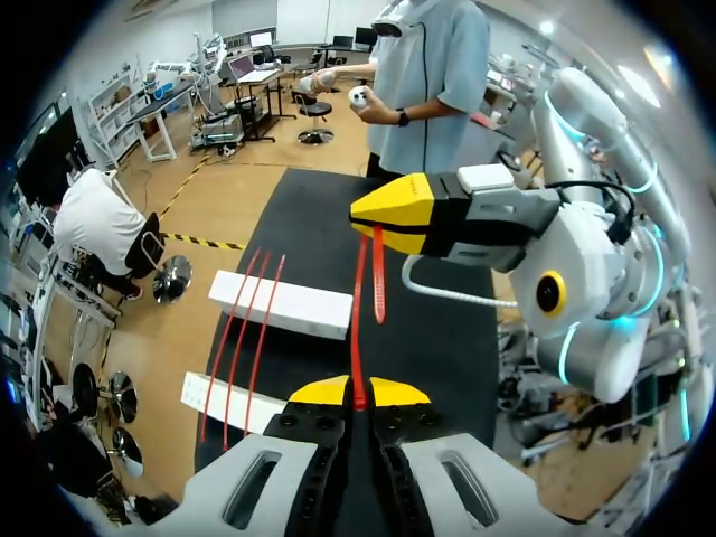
What's the depth of pixel (524, 208) in this frame?
[A] 0.20 metres
[B] 0.07 metres
[C] 0.11 metres
[D] 0.04 metres
Answer: [C]
Give the depth of pixel (231, 423) relative to the camera.
[A] 0.14 metres
[B] 0.20 metres
[C] 0.29 metres
Answer: [C]
Measure pixel (226, 225) to pixel (231, 423), straight line.
[A] 4.43 metres
[B] 2.66 metres
[C] 0.95 metres
[D] 1.59 metres
Answer: [D]
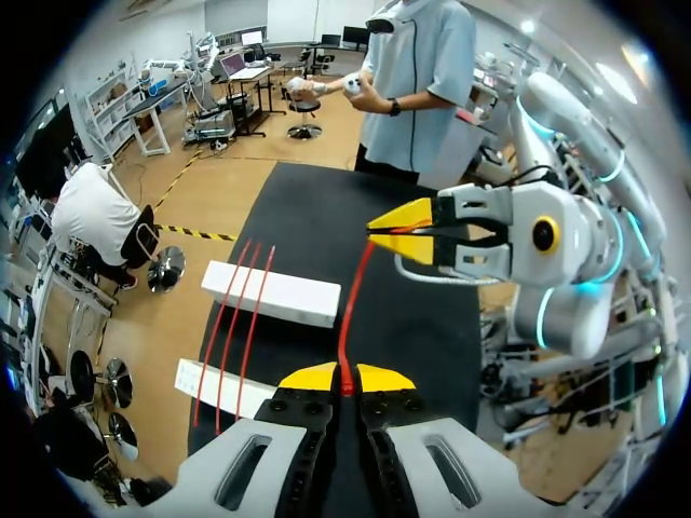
What's the depth of pixel (231, 195) in this frame?
[A] 0.75 metres
[B] 1.64 metres
Answer: [B]
Give the depth of pixel (175, 292) relative to the camera.
[A] 1.22 metres
[B] 0.67 metres
Answer: [A]
Measure pixel (451, 343) to pixel (423, 109), straight line.
[A] 0.38 metres
[B] 0.22 metres
[C] 0.12 metres
[D] 0.66 metres
Answer: [D]
